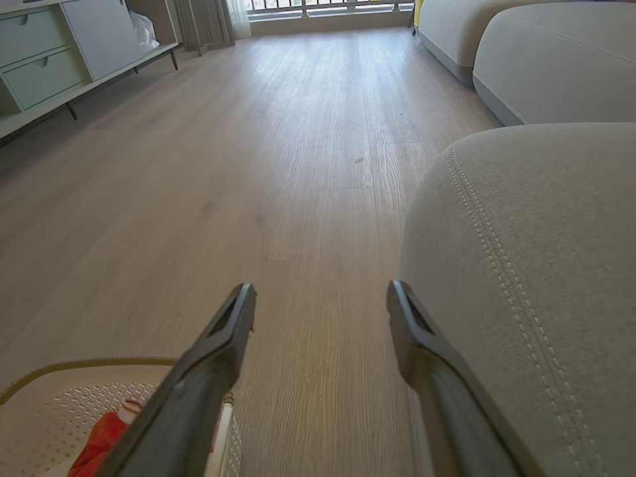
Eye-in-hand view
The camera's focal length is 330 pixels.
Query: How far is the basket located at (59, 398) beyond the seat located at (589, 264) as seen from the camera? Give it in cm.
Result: roughly 17 centimetres
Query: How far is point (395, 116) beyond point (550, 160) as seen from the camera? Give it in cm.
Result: roughly 98 centimetres
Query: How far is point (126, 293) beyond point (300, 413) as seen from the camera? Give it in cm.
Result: roughly 20 centimetres
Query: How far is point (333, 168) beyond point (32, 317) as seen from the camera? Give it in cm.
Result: roughly 36 centimetres
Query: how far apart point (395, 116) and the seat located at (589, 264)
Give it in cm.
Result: roughly 118 centimetres
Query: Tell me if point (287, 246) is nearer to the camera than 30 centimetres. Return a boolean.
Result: false
